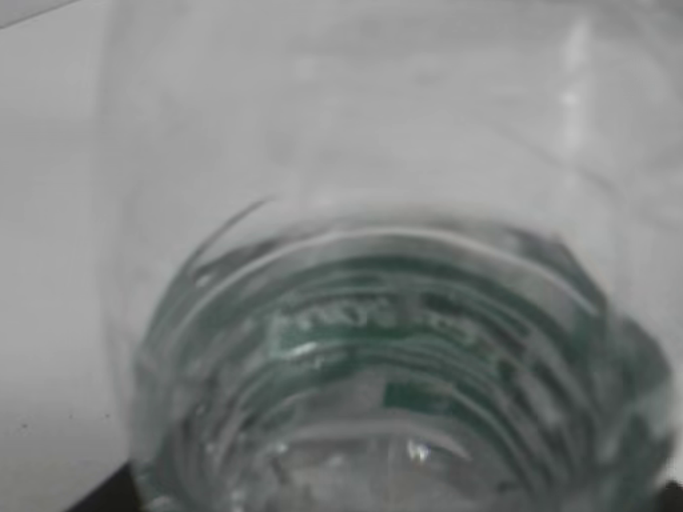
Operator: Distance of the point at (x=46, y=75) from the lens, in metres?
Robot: 0.43 m
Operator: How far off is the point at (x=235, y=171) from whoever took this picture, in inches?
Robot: 13 in
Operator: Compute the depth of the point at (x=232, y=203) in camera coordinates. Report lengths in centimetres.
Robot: 30 cm
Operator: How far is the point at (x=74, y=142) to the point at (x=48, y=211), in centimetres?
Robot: 7 cm
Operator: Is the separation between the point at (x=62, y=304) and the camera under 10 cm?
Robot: No
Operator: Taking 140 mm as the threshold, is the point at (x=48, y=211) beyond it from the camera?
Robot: Yes
